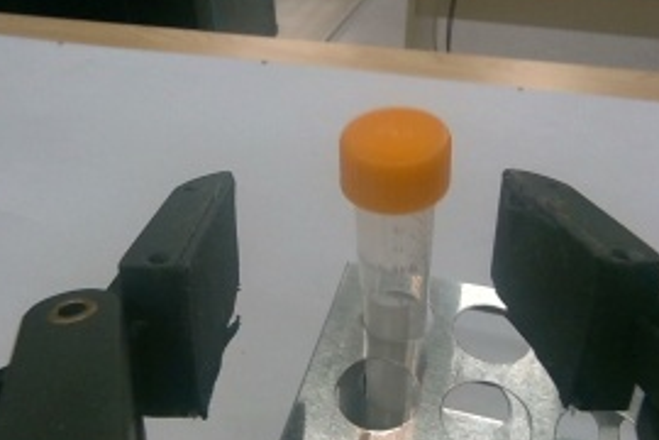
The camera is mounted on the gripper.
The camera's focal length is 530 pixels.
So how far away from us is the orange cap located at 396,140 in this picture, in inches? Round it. 4 inches
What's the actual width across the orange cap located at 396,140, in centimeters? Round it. 2 centimeters
